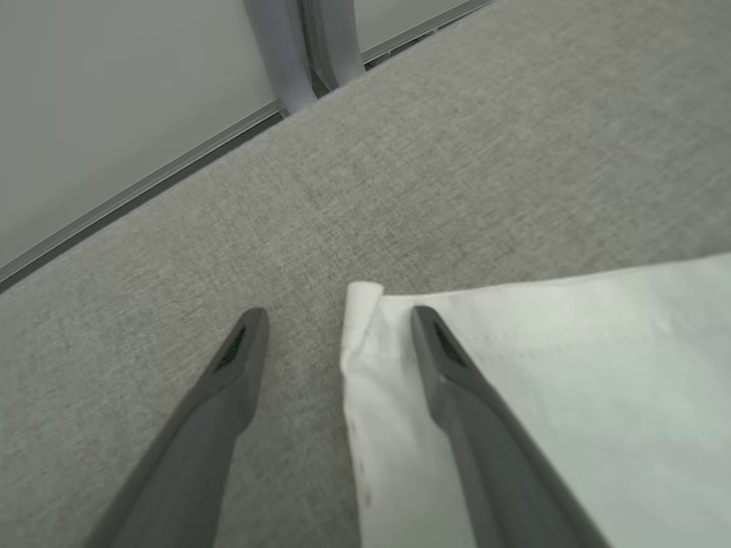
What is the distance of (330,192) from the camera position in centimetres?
11.6

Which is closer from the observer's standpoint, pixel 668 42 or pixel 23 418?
pixel 23 418

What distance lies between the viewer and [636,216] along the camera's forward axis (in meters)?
0.105

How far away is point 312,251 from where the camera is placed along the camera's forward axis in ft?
0.359

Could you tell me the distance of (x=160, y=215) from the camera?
0.120m

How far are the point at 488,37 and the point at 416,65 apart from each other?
2.8 cm

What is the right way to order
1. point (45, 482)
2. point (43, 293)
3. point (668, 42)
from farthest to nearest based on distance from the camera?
point (668, 42) > point (43, 293) > point (45, 482)

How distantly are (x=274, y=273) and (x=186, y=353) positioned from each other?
33 millimetres

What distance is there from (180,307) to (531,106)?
124 millimetres

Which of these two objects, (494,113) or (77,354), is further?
(494,113)

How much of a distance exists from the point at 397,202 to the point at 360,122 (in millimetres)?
34

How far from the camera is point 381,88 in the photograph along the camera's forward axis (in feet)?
0.426

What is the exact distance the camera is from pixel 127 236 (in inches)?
4.63

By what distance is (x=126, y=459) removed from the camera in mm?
89

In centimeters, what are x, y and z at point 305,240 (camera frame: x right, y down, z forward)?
(-1.8, -1.0, 11.1)

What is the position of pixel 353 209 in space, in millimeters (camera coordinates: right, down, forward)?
(-3, -19, 113)

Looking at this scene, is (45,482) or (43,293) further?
(43,293)

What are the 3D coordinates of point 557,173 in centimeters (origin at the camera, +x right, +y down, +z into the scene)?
(5.6, -2.9, 11.1)

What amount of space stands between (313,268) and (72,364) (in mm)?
73

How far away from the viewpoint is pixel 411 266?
0.104 metres

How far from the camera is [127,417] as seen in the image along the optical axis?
9.3 cm

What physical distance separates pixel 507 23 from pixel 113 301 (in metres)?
0.163

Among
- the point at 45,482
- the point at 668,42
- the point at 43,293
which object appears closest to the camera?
the point at 45,482
